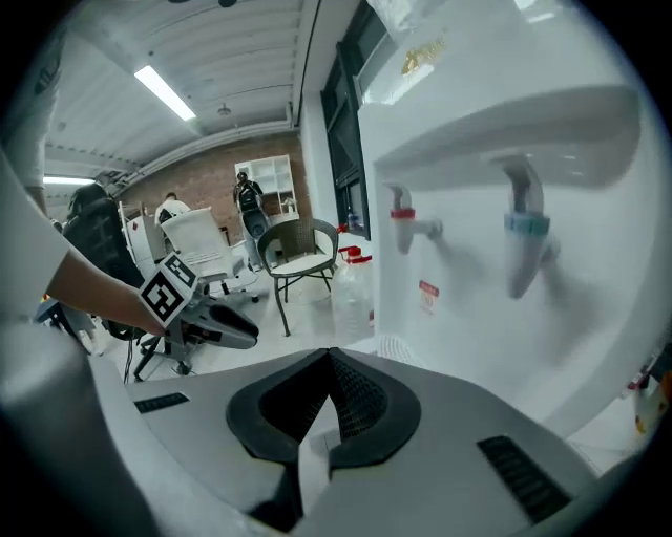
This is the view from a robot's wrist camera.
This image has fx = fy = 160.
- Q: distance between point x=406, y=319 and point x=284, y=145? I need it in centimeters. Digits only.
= 356
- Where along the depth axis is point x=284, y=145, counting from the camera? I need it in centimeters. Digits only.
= 253
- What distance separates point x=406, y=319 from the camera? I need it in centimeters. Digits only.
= 24
